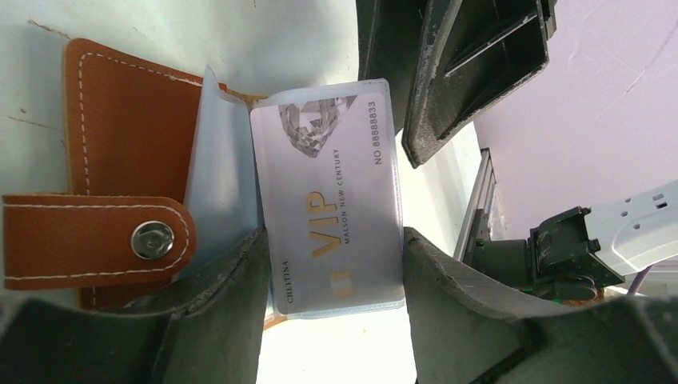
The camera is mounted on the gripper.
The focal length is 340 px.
Which way should I slide the picture under the crop box to centre the card holder at pixel <130, 98>, right or left?
right
With the camera turning leftward, would whatever is at the centre of the current view leave the shot later or earlier than the card holder at pixel <130, 98>?
earlier
